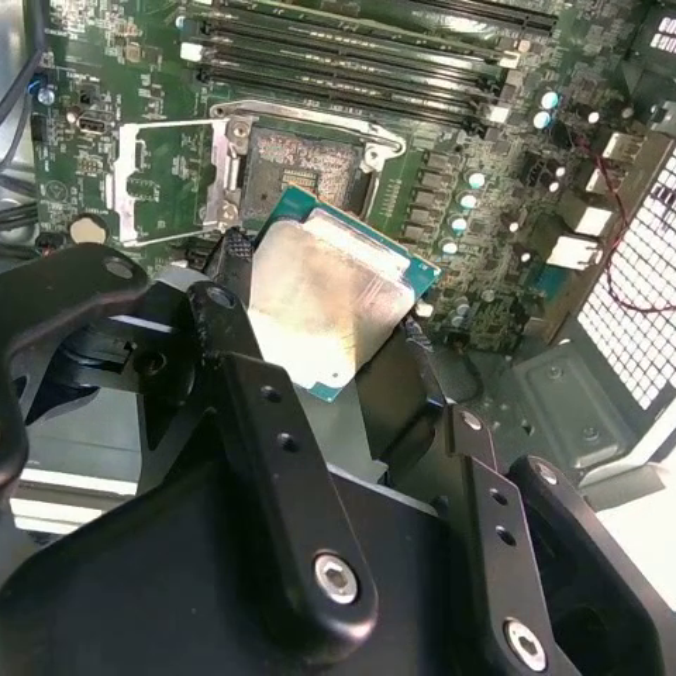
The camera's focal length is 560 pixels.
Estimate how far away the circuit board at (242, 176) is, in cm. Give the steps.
True size: about 29.4 cm
Opposite edges: (37, 176), (580, 176)
Apparent size = 580 - 37 = 543 px
Depth = focal length * true size / apparent size = 560 * 29.4 / 543 = 30.3 cm
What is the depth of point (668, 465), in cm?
23.4
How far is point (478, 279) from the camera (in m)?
0.337
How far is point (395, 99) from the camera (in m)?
0.277
